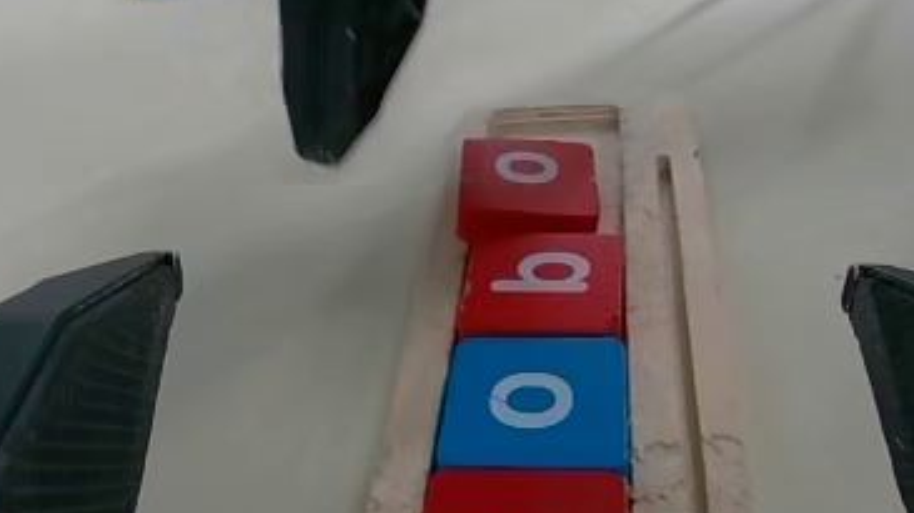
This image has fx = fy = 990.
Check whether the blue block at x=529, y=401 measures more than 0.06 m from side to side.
no
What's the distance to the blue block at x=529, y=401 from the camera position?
Seen from the camera, the blue block at x=529, y=401 lies at a depth of 15.8 cm.
